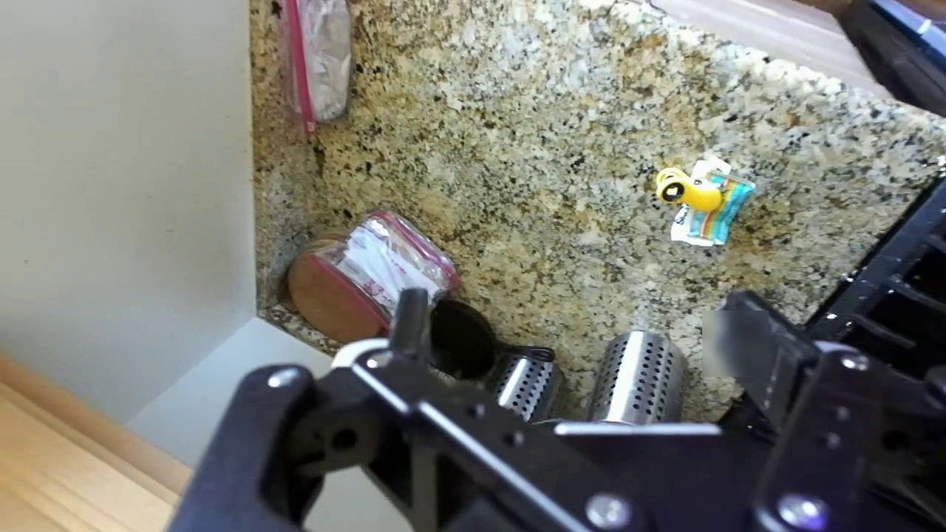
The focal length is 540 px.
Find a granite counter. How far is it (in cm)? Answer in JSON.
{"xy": [532, 111], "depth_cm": 67.5}
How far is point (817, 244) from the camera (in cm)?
62.3
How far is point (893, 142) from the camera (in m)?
0.54
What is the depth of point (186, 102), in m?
0.62
